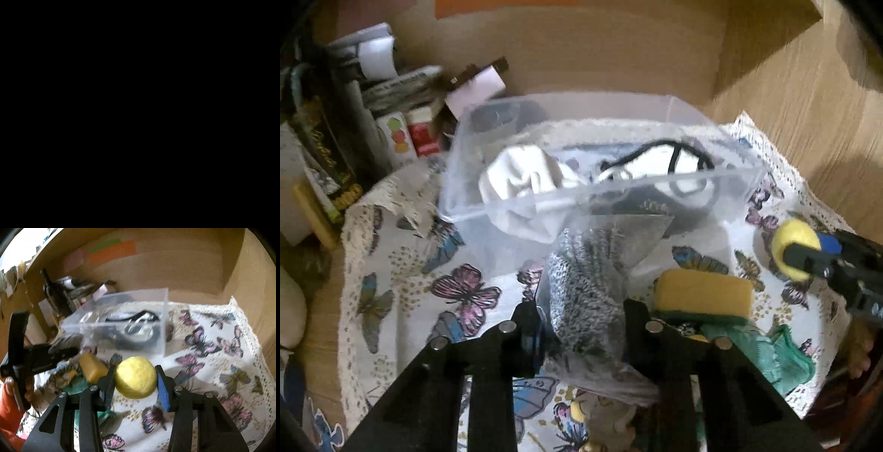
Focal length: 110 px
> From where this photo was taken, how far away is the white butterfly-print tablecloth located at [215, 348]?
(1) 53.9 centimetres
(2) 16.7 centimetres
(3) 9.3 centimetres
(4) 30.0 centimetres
2
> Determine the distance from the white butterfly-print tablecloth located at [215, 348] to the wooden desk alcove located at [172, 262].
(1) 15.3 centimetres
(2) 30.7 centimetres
2
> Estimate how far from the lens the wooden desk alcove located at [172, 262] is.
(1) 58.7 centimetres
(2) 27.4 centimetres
2
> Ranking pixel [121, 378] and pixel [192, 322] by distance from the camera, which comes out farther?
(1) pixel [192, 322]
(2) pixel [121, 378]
1
